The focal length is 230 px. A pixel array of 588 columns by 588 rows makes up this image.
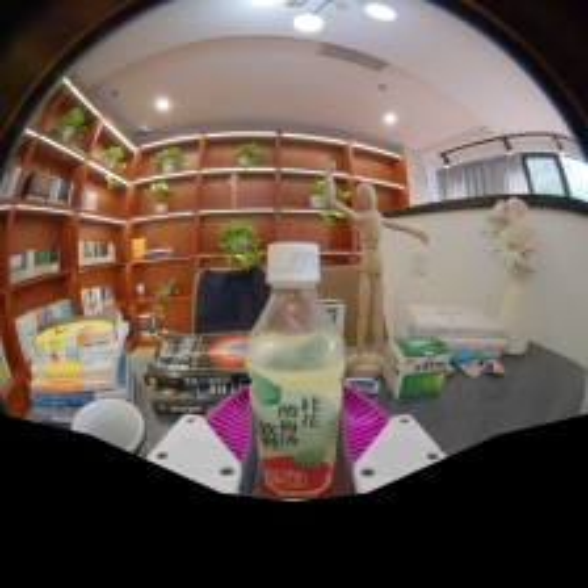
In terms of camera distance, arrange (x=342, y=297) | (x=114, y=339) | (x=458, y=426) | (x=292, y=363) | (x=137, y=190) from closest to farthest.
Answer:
(x=292, y=363) < (x=458, y=426) < (x=114, y=339) < (x=342, y=297) < (x=137, y=190)

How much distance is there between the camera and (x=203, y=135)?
69.65 inches

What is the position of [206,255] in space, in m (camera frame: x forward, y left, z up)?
(2.082, 0.864, 0.356)

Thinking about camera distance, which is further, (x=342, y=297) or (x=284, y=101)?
(x=284, y=101)

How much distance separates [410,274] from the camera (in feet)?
3.216

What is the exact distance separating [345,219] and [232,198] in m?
1.227

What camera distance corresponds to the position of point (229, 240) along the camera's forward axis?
2.027 meters

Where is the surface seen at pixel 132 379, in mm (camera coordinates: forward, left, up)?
(300, 283, -150)

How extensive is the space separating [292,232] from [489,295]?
2.043 meters

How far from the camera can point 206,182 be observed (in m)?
2.066

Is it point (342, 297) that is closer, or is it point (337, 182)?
point (342, 297)

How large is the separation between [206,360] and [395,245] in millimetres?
1052

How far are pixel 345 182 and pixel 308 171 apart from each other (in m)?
0.464

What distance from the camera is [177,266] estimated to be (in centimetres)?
219.5

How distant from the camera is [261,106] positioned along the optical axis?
1638mm

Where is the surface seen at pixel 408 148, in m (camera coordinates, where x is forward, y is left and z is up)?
(2.241, -1.453, 1.863)

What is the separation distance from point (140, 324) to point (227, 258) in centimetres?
126.9

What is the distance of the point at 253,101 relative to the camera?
1534 millimetres

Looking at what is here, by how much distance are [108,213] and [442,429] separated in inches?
110.19

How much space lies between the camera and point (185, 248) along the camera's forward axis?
217.1 centimetres

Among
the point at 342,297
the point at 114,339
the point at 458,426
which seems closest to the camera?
the point at 458,426

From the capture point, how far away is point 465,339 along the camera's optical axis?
365 mm

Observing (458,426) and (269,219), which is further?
(269,219)
